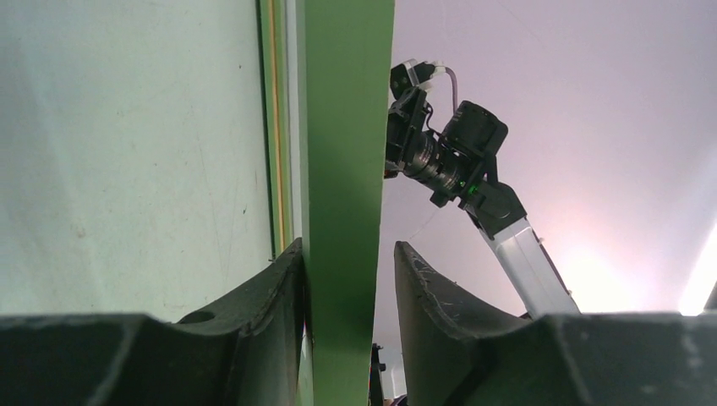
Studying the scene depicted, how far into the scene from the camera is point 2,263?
0.102 m

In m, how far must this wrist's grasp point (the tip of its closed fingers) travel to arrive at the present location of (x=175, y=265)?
0.117

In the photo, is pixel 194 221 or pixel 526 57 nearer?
pixel 194 221

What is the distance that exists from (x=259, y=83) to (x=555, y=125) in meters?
0.618

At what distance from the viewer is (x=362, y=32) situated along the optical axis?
0.080m

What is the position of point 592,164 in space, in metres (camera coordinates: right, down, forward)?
(0.490, -0.085, 0.761)

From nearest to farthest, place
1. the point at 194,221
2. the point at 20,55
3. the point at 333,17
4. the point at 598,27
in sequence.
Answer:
the point at 333,17
the point at 20,55
the point at 194,221
the point at 598,27

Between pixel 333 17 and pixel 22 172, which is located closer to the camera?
pixel 333 17

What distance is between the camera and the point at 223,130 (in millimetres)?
272

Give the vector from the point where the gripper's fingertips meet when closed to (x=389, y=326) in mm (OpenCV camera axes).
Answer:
(75, 290, 765)

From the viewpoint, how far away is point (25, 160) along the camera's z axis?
0.107m

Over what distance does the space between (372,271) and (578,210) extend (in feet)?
2.787

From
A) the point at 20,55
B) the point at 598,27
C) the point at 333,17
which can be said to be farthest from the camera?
the point at 598,27

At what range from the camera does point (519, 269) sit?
19.05 inches

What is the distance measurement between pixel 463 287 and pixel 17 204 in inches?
33.94

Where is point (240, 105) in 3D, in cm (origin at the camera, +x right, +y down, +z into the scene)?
(-10.2, -8.5, 30.9)

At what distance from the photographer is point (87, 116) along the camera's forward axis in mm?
131

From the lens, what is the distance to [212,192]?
0.254 meters

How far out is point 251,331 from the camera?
0.059 meters

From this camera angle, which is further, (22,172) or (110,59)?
(110,59)

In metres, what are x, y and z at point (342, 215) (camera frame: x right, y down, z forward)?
(-0.005, 0.003, 0.095)

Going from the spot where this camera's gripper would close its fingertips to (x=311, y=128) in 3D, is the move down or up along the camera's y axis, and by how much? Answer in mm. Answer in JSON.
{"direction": "up", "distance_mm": 36}

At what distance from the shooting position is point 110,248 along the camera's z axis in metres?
0.147

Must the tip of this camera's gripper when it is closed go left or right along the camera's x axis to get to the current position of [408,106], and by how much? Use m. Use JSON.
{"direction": "right", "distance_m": 0.057}

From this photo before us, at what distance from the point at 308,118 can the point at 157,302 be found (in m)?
0.154

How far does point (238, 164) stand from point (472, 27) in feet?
1.799

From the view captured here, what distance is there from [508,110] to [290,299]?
730 millimetres
